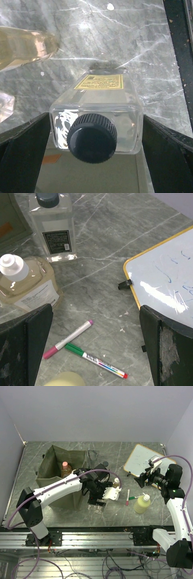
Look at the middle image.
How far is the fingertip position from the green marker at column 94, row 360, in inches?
8.5
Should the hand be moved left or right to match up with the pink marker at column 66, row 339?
left
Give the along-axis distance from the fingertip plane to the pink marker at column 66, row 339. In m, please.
0.045
